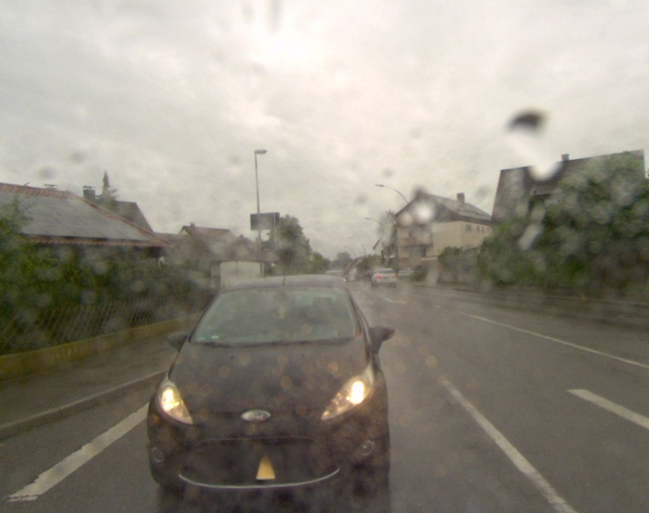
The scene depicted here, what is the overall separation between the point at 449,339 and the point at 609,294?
41.2 ft

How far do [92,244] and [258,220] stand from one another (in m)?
11.3

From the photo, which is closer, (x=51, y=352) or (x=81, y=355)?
(x=51, y=352)

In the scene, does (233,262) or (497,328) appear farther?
(233,262)

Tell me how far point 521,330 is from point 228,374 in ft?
32.8

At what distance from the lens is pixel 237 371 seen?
12.6ft

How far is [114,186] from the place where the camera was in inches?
1805

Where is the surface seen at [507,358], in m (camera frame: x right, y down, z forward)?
(3.14, 1.75, 8.82)

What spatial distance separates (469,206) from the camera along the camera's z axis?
78196mm

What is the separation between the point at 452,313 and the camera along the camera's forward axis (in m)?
16.8

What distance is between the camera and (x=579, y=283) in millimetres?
22144

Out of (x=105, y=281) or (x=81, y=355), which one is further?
(x=105, y=281)

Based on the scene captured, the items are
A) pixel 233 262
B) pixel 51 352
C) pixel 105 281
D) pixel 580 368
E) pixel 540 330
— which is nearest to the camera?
pixel 580 368

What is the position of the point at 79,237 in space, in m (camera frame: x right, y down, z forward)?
(-8.16, -0.63, 18.05)

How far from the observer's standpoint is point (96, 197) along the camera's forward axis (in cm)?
5136

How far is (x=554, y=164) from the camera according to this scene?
131 ft

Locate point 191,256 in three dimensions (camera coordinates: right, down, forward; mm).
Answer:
(-9049, 19, 36762)

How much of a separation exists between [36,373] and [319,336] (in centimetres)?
527

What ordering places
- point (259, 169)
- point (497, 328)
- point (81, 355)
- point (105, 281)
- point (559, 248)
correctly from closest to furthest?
point (81, 355) → point (105, 281) → point (497, 328) → point (559, 248) → point (259, 169)

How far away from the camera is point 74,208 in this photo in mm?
20633

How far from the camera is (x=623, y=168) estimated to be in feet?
65.6

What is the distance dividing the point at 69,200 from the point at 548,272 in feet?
68.3

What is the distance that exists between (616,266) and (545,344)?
13.1 m
